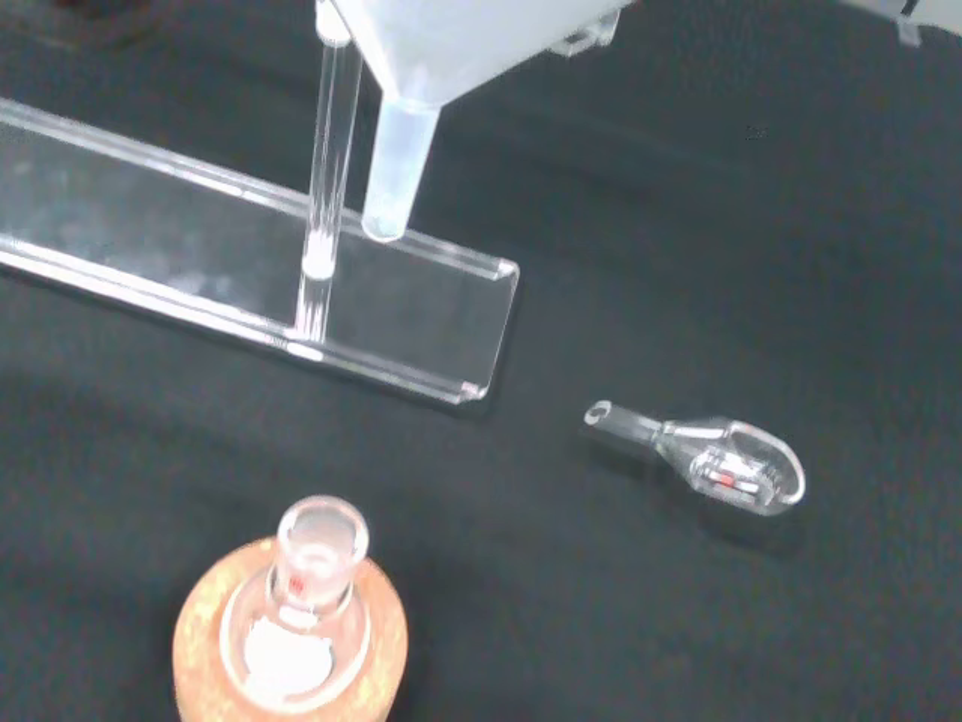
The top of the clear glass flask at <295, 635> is 7.2 centimeters above the work surface.
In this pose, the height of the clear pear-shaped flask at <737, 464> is 2.3 centimeters.
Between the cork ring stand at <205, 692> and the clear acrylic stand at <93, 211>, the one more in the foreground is the cork ring stand.
